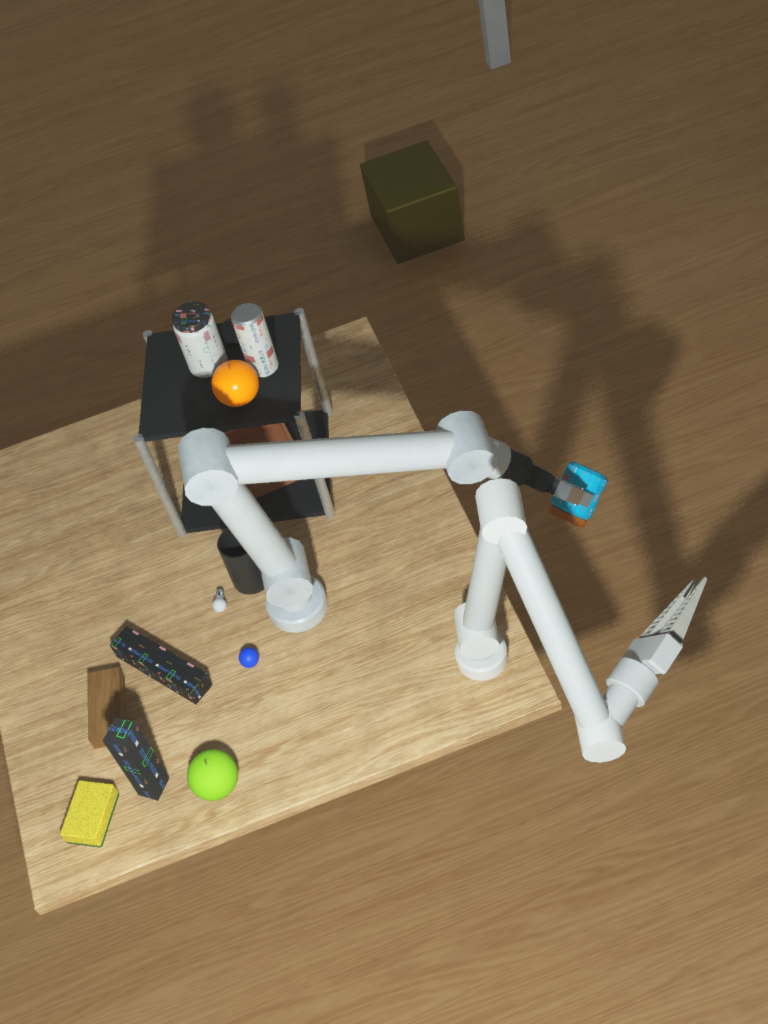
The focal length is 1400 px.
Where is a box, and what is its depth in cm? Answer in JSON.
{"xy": [136, 758], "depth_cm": 216.1}
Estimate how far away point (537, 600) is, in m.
2.021
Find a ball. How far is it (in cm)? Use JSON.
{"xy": [248, 657], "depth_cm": 236.2}
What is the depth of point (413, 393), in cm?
378.5
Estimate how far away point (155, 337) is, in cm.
251.8
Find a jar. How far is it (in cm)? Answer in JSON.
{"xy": [199, 338], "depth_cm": 235.5}
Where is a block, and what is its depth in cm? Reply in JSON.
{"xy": [104, 702], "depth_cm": 235.2}
